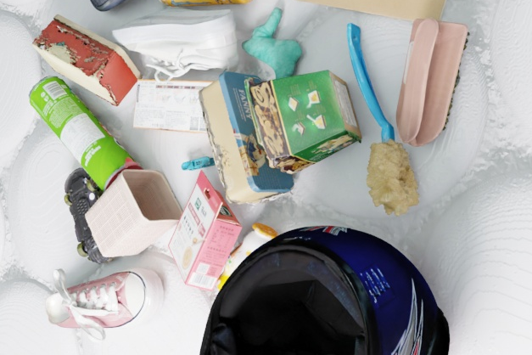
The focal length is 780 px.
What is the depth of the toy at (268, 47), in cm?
104.6
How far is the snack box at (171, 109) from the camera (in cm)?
114.3
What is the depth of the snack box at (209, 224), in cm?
105.7
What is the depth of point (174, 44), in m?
1.076
